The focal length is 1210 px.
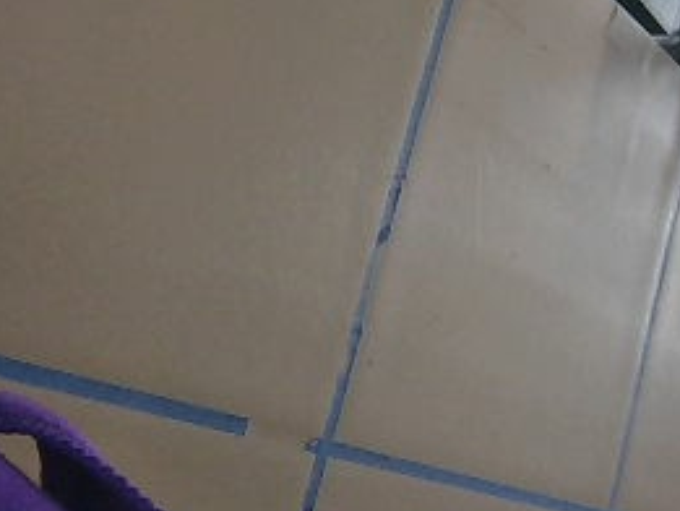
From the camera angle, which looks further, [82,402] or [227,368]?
[227,368]

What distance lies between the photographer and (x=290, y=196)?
27.61 inches

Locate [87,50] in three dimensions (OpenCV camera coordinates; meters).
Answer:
(-0.121, -0.098, 0.581)

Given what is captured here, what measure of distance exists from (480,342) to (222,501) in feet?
0.845

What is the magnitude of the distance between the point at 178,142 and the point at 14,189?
100 mm

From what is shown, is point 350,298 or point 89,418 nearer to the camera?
point 89,418

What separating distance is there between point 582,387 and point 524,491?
10.7cm

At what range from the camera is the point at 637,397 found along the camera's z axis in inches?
42.30

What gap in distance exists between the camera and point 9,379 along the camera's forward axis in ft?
1.877

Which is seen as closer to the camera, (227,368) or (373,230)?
(227,368)

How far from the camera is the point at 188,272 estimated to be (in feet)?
2.128

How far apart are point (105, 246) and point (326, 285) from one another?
0.560 ft

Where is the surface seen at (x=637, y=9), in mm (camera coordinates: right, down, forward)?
(272, -225, 1084)

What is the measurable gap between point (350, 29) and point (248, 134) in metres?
0.104

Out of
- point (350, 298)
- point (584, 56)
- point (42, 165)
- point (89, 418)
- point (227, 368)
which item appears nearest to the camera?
point (42, 165)

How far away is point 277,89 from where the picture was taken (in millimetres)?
683

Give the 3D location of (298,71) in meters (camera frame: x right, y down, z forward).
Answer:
(-0.024, -0.106, 0.694)

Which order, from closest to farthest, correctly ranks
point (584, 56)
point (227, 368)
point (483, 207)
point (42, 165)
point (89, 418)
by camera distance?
point (42, 165) → point (89, 418) → point (227, 368) → point (483, 207) → point (584, 56)

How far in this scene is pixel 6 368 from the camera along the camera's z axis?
0.570m

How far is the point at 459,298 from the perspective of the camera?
84.6 cm

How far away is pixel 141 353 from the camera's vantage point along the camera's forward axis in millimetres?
630

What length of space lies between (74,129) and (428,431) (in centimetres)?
36.1

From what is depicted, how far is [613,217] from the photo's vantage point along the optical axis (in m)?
1.005
